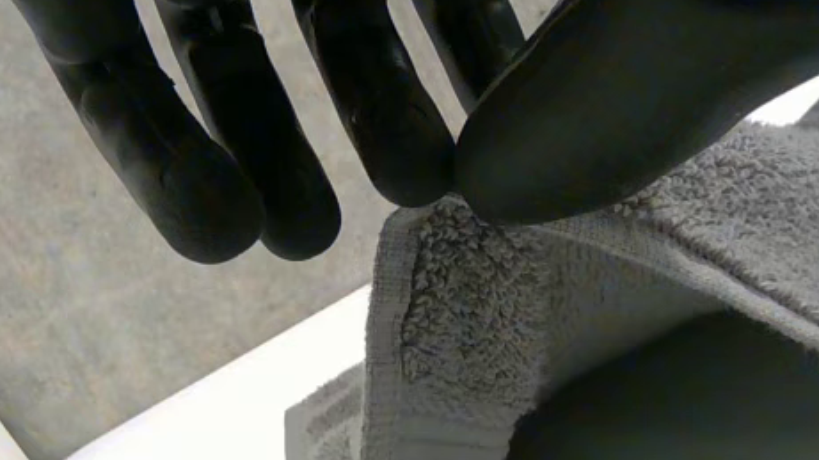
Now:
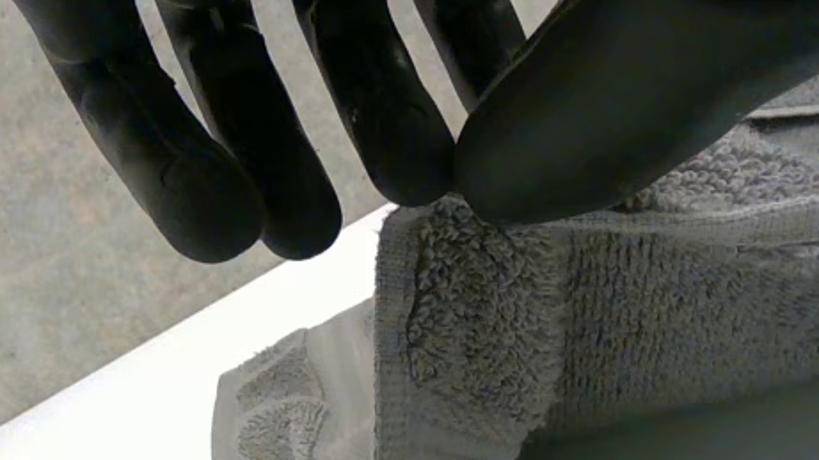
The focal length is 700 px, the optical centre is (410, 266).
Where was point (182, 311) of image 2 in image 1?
[271, 329]
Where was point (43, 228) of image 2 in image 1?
[143, 247]
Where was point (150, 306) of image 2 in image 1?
[241, 323]
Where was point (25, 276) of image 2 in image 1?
[126, 293]
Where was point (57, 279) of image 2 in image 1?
[155, 296]
